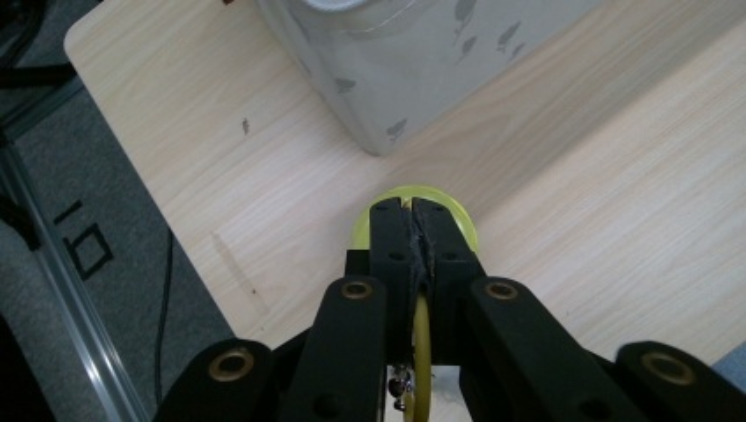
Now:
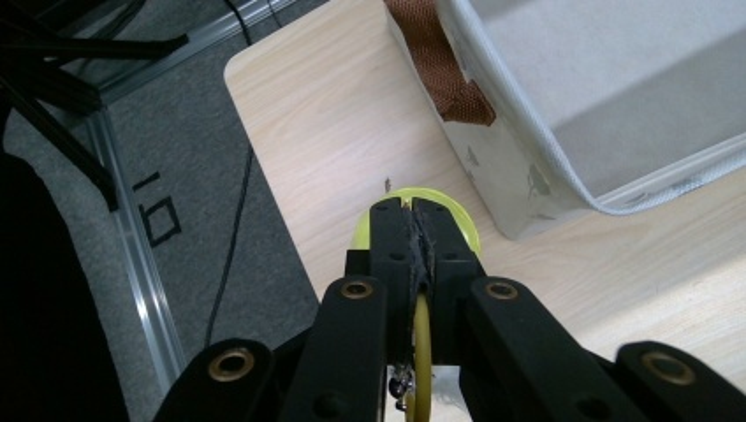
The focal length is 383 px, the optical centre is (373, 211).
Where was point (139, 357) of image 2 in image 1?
[85, 400]
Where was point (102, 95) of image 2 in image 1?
[7, 131]
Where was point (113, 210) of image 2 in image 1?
[35, 248]
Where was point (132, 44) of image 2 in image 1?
[32, 71]
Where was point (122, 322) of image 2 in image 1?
[61, 366]
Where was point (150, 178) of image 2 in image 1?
[72, 208]
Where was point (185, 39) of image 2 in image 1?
hidden
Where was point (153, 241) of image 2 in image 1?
[84, 273]
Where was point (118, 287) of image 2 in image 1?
[52, 329]
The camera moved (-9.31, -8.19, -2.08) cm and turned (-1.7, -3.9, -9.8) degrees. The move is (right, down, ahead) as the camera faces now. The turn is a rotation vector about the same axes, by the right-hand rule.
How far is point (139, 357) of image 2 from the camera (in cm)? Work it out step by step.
Same point in image 1: (85, 400)
Lens distortion: small
Corrected for the turn = (85, 400) rotated by (1.7, 3.9, 9.8) degrees = (102, 331)
Disparity in x = 102 - 139 = -37 px
Pixels from centre = 102 - 373 = -271 px
Depth = (focal length * move right - pixels from centre * move ahead) / disparity = (383 * (-9.31) - (-271) * (-2.08)) / (-37) = (-3565.73 - 563.68) / (-37) = -4129.41 / (-37) = 111.6 cm
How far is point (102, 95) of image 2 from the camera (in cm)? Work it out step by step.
Same point in image 1: (7, 131)
Lens distortion: small
Corrected for the turn = (7, 131) rotated by (1.7, 3.9, 9.8) degrees = (69, 68)
Disparity in x = 69 - 102 = -33 px
Pixels from centre = 69 - 373 = -304 px
Depth = (focal length * move right - pixels from centre * move ahead) / disparity = (383 * (-9.31) - (-304) * (-2.08)) / (-33) = (-3565.73 - 632.32) / (-33) = -4198.05 / (-33) = 127.2 cm
